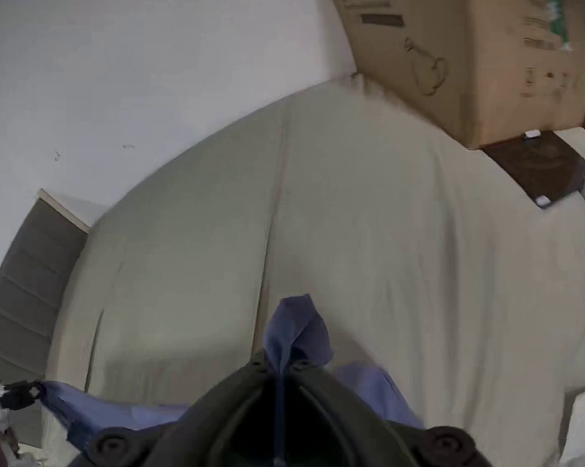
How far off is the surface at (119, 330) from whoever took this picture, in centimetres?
Roughly 40.2 cm.

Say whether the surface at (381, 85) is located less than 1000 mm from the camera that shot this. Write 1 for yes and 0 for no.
1

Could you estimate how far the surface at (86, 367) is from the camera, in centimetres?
I'd say 37.7 cm.

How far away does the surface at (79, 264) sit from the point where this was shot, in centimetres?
75.8 cm.

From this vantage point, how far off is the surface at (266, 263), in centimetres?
Approximately 35.6 cm.

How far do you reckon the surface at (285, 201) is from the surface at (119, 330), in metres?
My estimate is 0.464 m.

